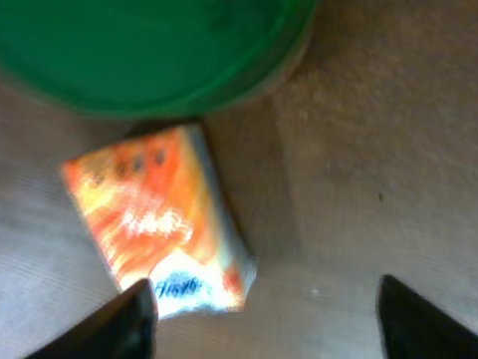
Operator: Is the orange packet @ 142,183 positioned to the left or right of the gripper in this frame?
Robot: Left
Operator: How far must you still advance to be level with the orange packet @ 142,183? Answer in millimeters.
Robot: 32 mm
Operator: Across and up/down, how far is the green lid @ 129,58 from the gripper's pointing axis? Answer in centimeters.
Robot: 5.5 cm to the left, then 5.9 cm up
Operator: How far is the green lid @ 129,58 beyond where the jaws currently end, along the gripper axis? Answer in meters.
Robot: 0.068 m
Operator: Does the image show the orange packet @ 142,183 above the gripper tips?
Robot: Yes
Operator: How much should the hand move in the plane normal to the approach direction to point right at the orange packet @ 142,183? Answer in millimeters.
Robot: 44 mm to the left, then 20 mm up
